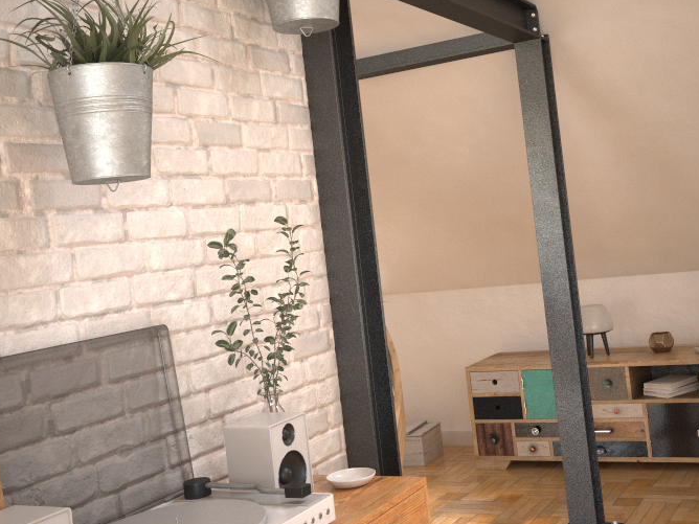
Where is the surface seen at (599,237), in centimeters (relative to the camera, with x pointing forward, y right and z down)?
(556, 152, -14)

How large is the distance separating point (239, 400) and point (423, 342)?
4.38 m

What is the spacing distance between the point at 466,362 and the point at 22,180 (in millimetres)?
4929

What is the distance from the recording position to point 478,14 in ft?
11.9

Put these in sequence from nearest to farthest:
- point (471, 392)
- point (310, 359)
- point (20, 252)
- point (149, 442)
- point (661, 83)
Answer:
point (20, 252) → point (149, 442) → point (310, 359) → point (661, 83) → point (471, 392)

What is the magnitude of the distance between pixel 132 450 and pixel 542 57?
2.98 m

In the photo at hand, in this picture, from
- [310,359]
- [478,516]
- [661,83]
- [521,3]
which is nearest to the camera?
[310,359]

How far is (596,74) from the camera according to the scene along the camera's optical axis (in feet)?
14.7

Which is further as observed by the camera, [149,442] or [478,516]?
[478,516]

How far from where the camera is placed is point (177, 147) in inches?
85.6

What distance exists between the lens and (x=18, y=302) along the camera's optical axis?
177 centimetres

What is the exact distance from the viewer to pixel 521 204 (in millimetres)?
5476

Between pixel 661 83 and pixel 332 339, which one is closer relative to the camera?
pixel 332 339

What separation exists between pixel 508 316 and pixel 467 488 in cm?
132

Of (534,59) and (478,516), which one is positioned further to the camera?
(478,516)

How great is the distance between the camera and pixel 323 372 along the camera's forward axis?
2.62m

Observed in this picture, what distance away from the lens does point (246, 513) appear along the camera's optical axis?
1.76 metres

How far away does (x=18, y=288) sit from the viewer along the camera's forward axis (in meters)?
1.77

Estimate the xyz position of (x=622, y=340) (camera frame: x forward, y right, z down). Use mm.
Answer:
(5866, 1745, 504)

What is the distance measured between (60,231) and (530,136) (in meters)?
2.87

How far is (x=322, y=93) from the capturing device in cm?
264

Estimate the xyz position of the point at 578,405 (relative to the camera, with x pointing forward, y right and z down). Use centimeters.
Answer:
(429, 106, 67)

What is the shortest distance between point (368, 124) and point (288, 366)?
295cm
